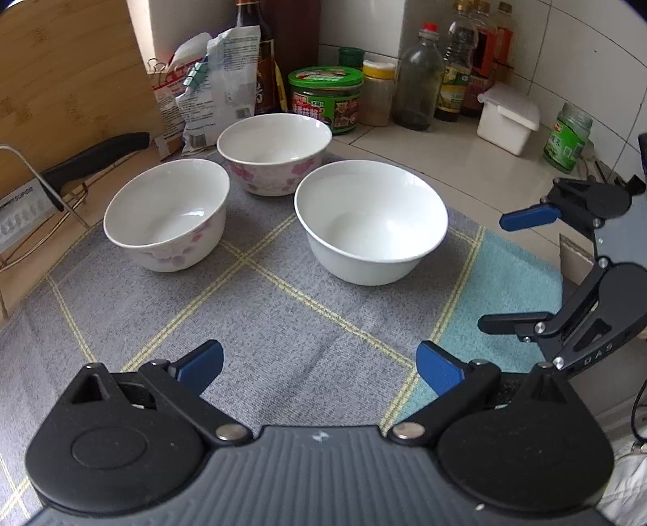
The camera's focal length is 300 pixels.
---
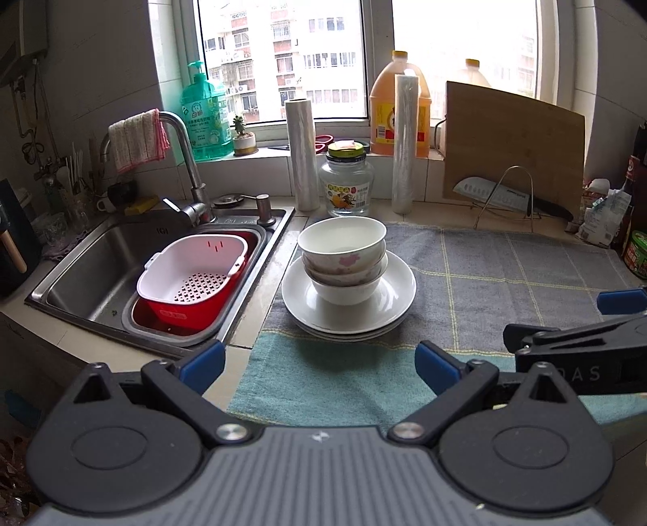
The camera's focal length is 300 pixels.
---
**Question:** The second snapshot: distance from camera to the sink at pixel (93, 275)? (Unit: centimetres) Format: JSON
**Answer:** {"value_cm": 69.8}

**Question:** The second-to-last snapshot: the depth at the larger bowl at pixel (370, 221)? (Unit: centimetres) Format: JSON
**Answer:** {"value_cm": 25.7}

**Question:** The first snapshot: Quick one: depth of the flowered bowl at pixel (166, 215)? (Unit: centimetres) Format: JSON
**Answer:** {"value_cm": 25.0}

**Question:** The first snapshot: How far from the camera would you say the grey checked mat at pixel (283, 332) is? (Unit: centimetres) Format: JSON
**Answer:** {"value_cm": 20.1}

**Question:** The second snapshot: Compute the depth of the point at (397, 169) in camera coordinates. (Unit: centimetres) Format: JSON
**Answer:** {"value_cm": 58.7}

